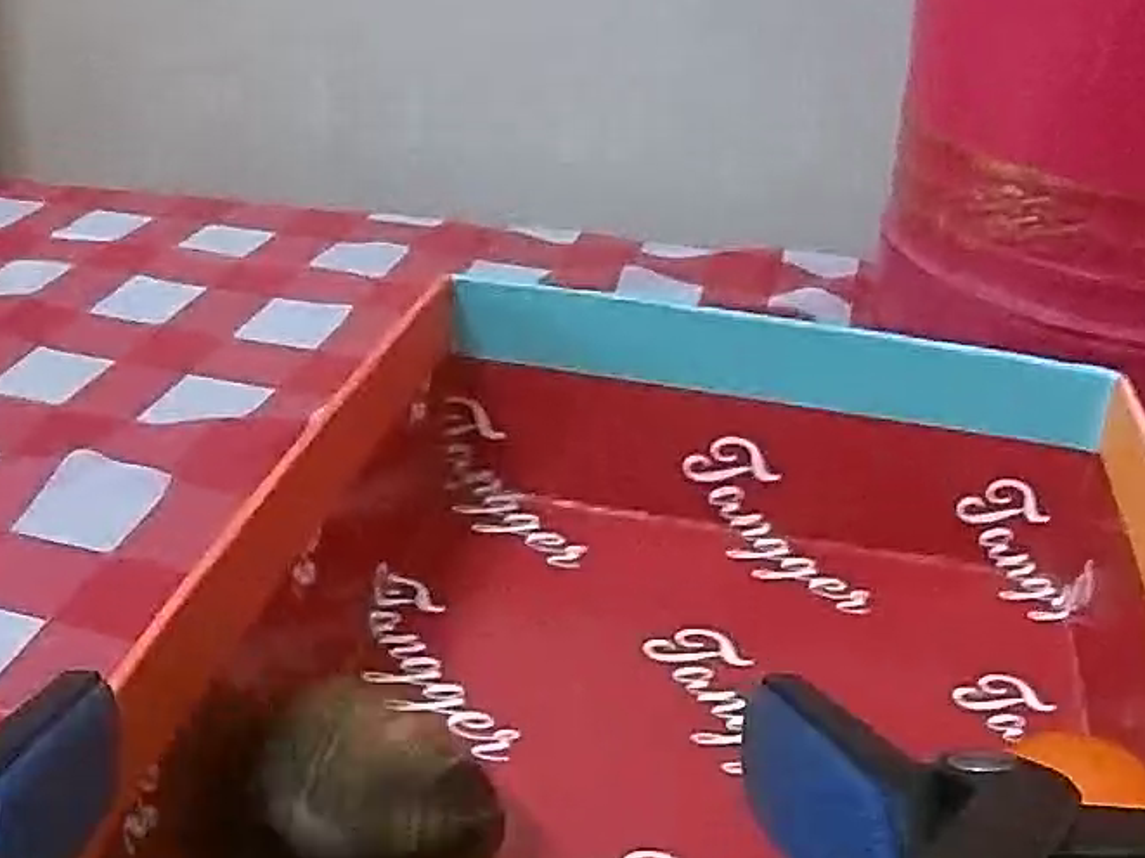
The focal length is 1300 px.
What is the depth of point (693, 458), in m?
0.319
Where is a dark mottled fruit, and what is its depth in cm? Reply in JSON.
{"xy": [362, 787], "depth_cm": 20.1}
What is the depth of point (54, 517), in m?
0.328
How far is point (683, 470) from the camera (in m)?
0.321
